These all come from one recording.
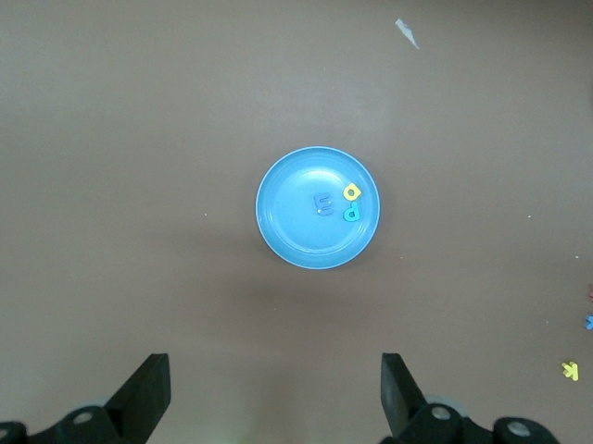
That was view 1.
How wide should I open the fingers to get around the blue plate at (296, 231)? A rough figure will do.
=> About 198 millimeters
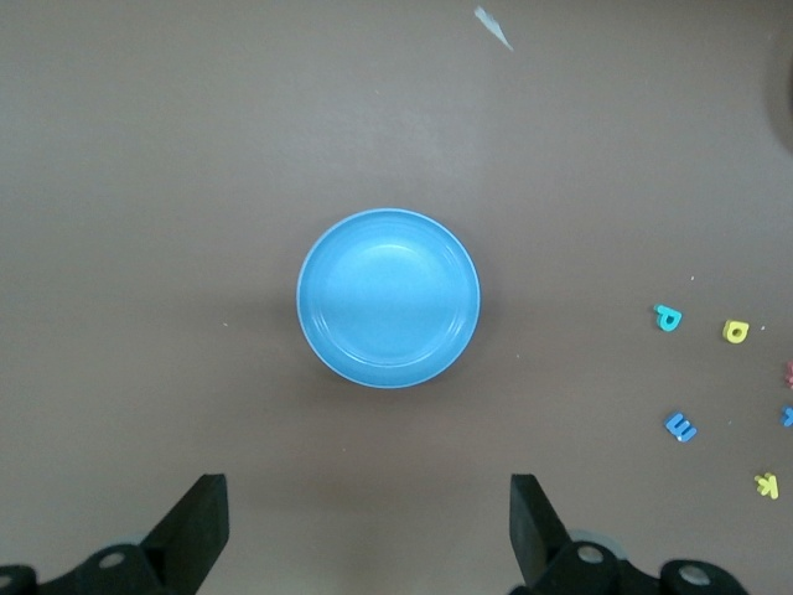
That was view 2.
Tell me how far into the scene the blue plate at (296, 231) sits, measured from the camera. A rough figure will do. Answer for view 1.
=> About 600 millimeters
